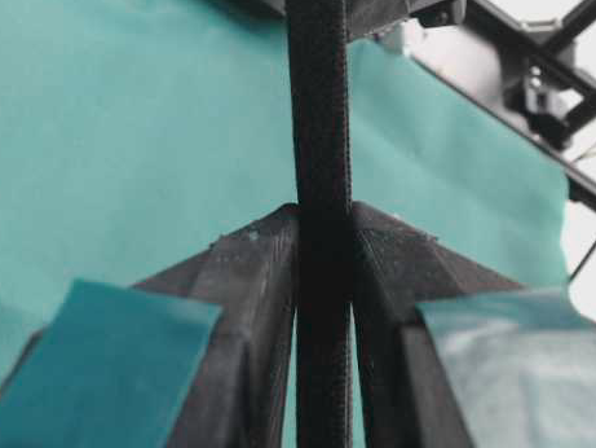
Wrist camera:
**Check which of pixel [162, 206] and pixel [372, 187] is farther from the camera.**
Pixel [372, 187].

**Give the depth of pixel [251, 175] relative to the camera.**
Around 50.3 cm.

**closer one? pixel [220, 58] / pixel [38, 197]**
Pixel [38, 197].

